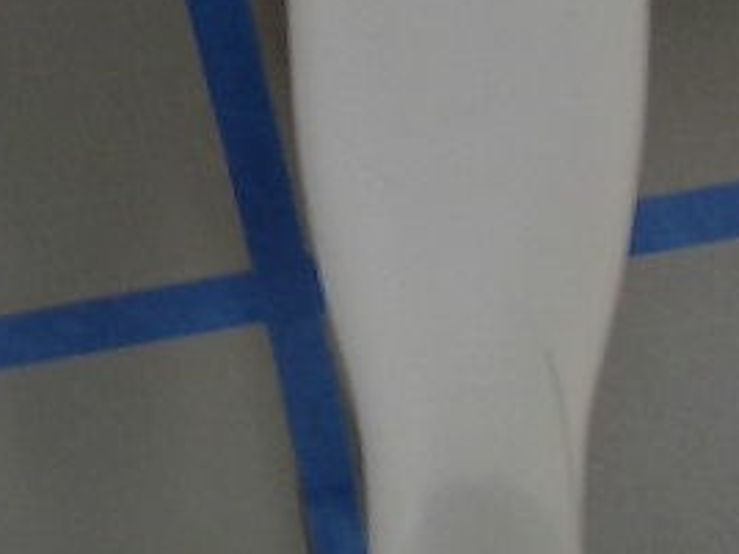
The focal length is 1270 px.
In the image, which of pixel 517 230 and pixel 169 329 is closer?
pixel 517 230

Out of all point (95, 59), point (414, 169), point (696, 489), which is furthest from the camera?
point (696, 489)

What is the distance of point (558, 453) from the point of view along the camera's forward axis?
4.84 inches

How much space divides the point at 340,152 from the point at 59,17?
0.104m

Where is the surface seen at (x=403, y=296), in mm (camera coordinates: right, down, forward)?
(3, 2, 121)

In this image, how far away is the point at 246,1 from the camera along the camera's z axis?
207 millimetres

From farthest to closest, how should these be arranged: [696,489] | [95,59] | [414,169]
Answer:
1. [696,489]
2. [95,59]
3. [414,169]

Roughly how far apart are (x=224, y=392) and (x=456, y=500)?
0.115 m

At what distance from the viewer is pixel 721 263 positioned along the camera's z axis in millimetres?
220

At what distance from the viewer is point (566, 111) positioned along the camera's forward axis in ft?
0.387

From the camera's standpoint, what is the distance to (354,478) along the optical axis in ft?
0.778

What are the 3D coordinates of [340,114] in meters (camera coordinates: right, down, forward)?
(-0.003, -0.016, 0.121)

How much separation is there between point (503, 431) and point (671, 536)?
5.10 inches

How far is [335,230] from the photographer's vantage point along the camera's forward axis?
0.124 metres

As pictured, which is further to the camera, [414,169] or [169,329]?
[169,329]

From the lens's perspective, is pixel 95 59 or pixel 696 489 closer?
pixel 95 59

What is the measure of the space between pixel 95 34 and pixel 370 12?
0.104 meters

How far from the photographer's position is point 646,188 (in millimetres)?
216

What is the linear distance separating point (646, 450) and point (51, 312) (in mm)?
110

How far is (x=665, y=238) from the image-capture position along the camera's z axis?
0.218 m

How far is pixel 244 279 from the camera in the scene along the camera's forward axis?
22.4 cm

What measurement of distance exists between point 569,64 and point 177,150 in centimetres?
11.1

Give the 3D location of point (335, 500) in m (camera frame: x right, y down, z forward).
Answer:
(-0.006, 0.041, 0.239)
